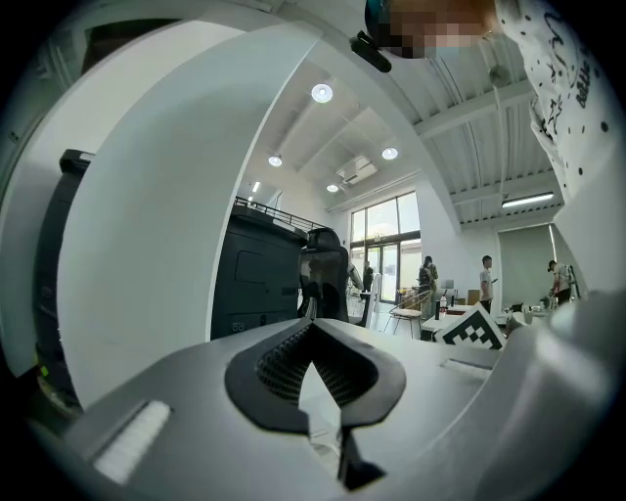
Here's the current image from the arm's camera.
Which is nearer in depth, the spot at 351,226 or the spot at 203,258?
The spot at 203,258
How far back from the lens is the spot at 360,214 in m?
6.56 m
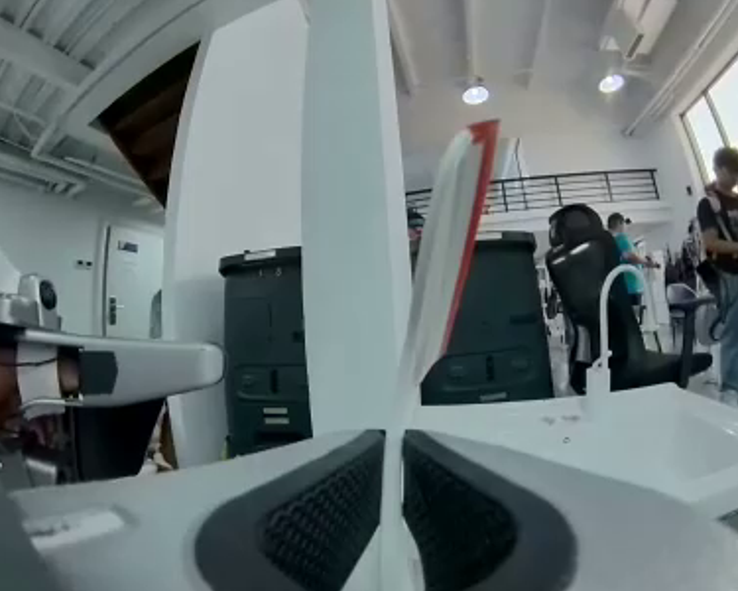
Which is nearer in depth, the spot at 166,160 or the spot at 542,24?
The spot at 166,160
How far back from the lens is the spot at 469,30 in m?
3.83 m
